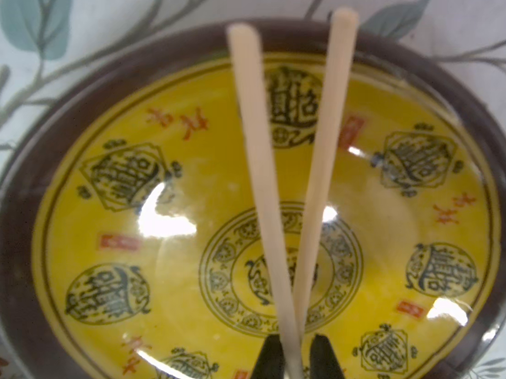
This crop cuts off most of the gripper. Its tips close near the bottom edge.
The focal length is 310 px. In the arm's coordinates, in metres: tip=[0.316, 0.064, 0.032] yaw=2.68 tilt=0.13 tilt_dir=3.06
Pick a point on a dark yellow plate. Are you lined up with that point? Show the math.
Dark yellow plate: at (131, 299)
Spot straight below the gripper: (293, 316)
Offset right in the picture ≈ -0.053 m
Offset up in the picture ≈ 0.010 m
Picture right, in the arm's axes = (cos(yaw), sin(yaw)) = (cos(2.68), sin(2.68)) = (-0.895, 0.445)
Picture up, in the arm's axes = (-sin(yaw), cos(yaw)) = (-0.445, -0.895)
Move = offset right × picture right + offset up × picture up = -0.053 × (-0.895, 0.445) + 0.010 × (-0.445, -0.895) = (0.043, -0.033) m
Goal = tip + move = (0.316, 0.064) + (0.043, -0.033) = (0.359, 0.031) m
Distance to move = √(0.043² + (-0.033)²) = 0.054 m
Lined up (within 0.02 m)? 0.054 ≥ 0.02, so no
